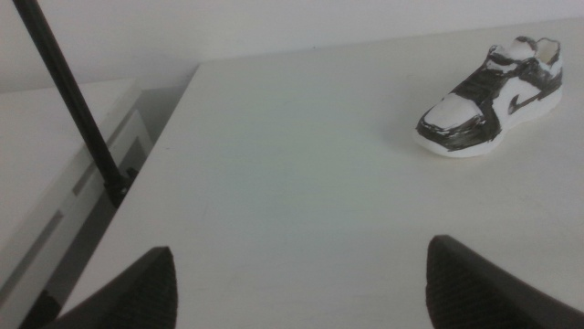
pixel of the black pole	(x=74, y=100)
which nearer the spot at pixel (x=536, y=100) vs the spot at pixel (x=265, y=107)	spot at pixel (x=536, y=100)
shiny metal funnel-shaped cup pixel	Shiny metal funnel-shaped cup not visible
